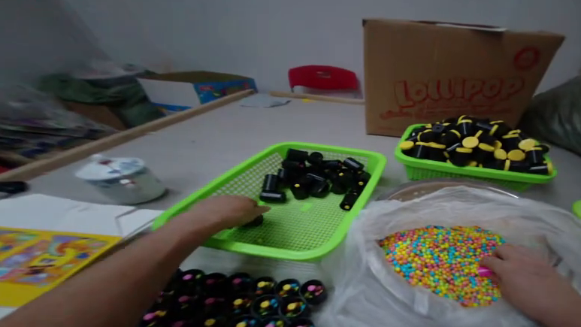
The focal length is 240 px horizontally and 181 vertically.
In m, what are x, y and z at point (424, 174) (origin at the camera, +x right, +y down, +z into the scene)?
(0.282, 0.022, 0.486)

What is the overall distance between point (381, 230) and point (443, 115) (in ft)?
1.831

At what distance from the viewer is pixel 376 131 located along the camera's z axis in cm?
80.1

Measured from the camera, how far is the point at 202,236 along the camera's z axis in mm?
334

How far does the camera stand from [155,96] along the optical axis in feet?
6.181

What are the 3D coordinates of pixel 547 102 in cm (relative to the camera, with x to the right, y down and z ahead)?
(81.7, -30.5, 59.9)

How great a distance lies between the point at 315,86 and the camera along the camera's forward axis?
1.808 m

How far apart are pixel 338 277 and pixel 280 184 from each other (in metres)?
0.297

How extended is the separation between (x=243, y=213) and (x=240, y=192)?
0.480ft

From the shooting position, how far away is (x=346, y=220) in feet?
1.141

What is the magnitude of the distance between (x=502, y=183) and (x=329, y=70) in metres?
1.600

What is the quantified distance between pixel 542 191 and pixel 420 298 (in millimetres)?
451

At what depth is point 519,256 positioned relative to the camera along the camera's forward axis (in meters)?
0.185

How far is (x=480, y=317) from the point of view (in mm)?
164

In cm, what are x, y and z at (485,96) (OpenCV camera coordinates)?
(49.6, -25.9, 55.2)

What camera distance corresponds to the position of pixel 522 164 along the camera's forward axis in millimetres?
355

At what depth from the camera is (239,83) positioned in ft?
5.758

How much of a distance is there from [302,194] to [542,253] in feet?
1.473
